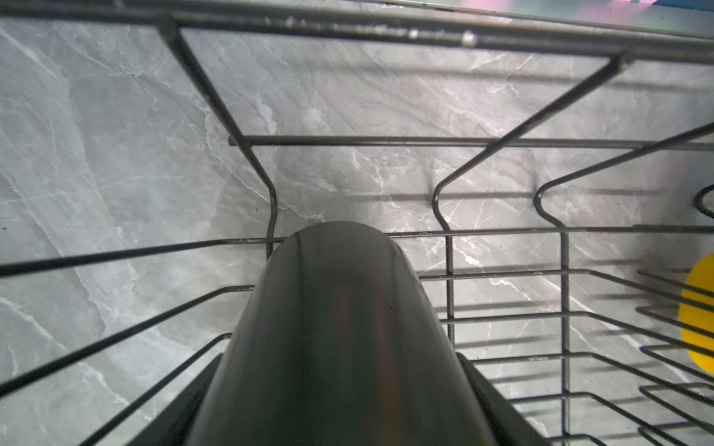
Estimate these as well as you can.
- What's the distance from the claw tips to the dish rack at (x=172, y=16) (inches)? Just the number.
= 4.2
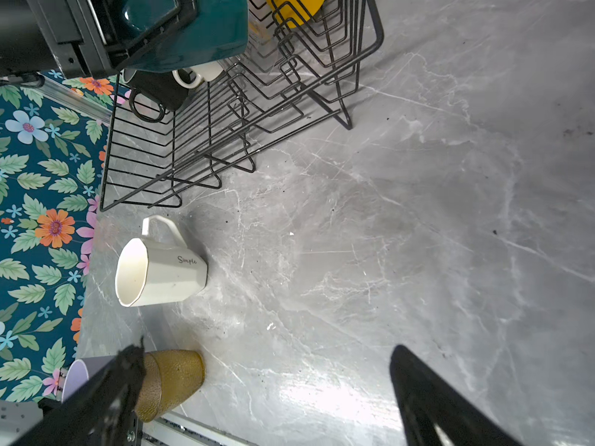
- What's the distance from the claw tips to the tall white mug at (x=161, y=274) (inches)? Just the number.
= 10.5
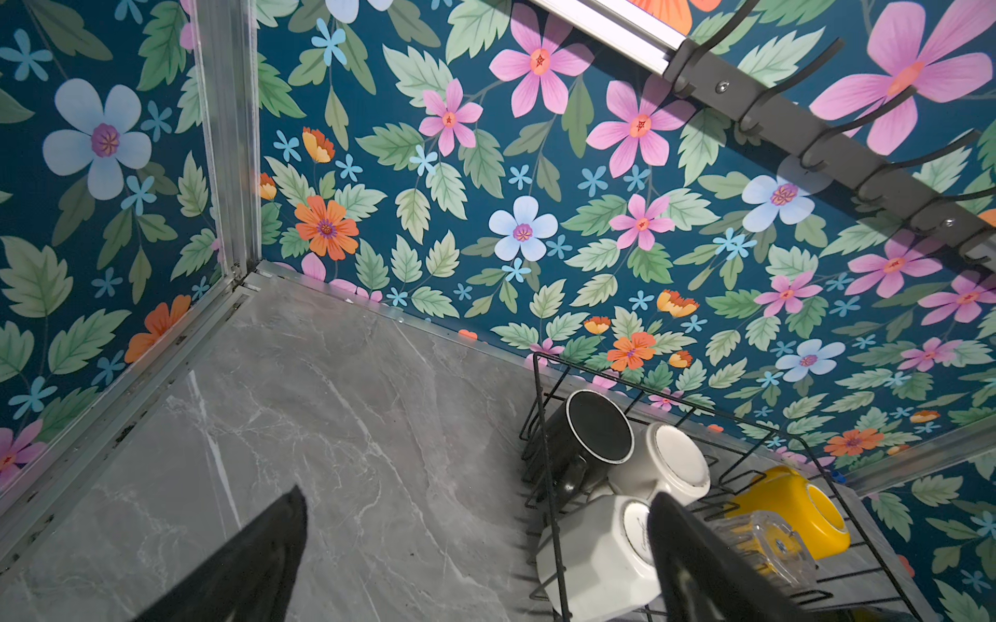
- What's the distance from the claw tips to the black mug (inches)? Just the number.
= 11.2
